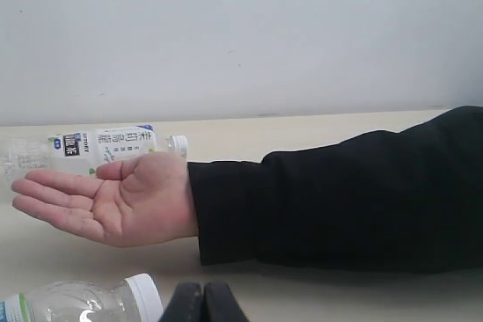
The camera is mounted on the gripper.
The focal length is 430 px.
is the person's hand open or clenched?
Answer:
Open, palm showing
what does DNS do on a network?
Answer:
Translates domain names to IP addresses
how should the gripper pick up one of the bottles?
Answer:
Gently, across the body, without crushing it
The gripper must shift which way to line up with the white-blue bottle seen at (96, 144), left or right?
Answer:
Left.
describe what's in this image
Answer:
A person's arm in a dark sleeve rests on a pale table with the palm turned up, with one clear plastic bottle lying behind the hand and another in front, near the dark gripper tips.
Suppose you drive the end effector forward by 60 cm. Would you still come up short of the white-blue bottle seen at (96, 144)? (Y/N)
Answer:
N.
